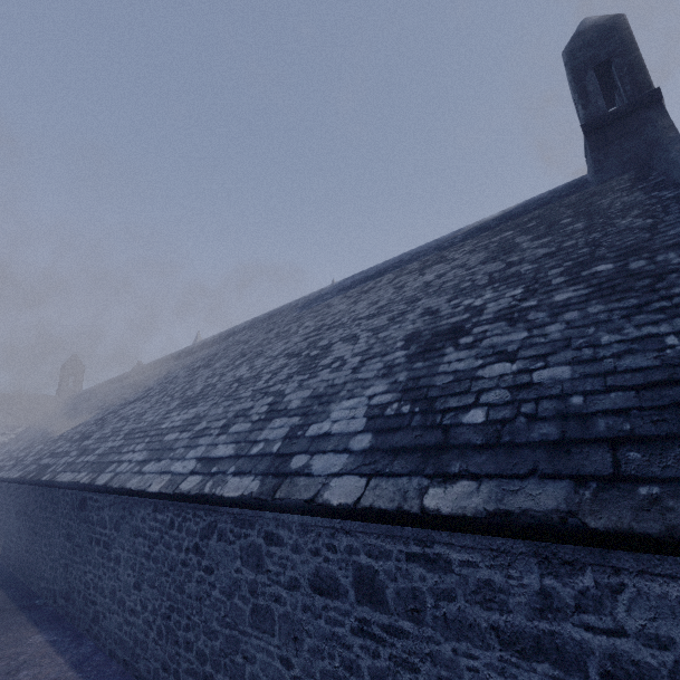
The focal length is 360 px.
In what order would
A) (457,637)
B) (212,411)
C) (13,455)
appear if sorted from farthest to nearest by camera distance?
(13,455)
(212,411)
(457,637)

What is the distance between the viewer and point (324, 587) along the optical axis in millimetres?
3639

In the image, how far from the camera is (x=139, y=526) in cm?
642

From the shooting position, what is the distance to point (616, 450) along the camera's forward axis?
2.57m

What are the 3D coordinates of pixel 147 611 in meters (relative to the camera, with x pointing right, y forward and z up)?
(-3.13, 5.74, -4.41)

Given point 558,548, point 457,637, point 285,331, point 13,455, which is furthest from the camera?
point 13,455

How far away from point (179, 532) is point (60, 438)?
1432 centimetres

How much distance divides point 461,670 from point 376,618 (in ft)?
2.55

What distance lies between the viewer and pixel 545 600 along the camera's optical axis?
2471mm

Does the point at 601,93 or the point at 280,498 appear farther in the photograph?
the point at 601,93

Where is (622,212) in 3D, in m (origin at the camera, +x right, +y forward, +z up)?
(4.48, 5.76, 2.02)

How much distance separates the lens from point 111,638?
6403 millimetres

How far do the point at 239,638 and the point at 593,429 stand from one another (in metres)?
4.57

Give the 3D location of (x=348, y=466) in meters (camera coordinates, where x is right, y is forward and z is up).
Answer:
(0.09, 3.90, -1.38)

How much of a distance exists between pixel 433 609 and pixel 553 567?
105 centimetres

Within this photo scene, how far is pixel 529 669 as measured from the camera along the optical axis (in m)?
2.46

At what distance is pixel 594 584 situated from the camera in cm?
232

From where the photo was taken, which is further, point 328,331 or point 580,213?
point 328,331

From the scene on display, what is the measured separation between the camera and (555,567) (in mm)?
2465

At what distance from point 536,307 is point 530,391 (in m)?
1.68

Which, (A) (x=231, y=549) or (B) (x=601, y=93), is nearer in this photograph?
(A) (x=231, y=549)

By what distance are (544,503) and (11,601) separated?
522 inches

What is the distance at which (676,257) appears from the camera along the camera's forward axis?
4094mm
